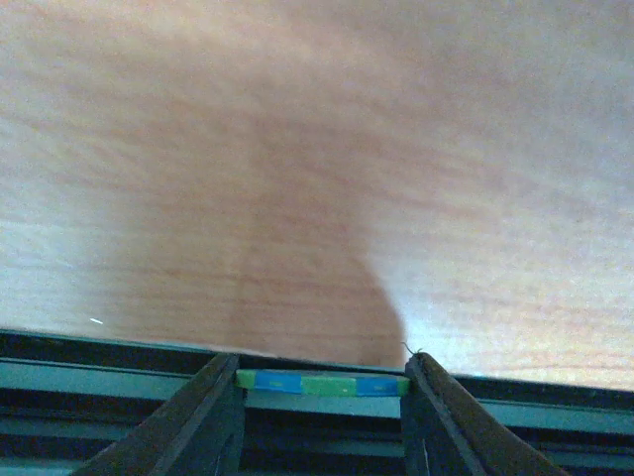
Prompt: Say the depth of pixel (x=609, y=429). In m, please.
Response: approx. 0.120 m

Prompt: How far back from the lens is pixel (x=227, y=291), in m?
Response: approx. 0.093 m

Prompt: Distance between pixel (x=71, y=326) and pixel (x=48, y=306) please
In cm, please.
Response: approx. 0.7 cm

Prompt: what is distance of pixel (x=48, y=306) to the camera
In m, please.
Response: approx. 0.088 m

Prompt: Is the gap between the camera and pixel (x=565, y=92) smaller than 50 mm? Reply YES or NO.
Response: NO

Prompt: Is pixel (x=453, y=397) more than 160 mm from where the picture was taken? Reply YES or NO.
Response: NO

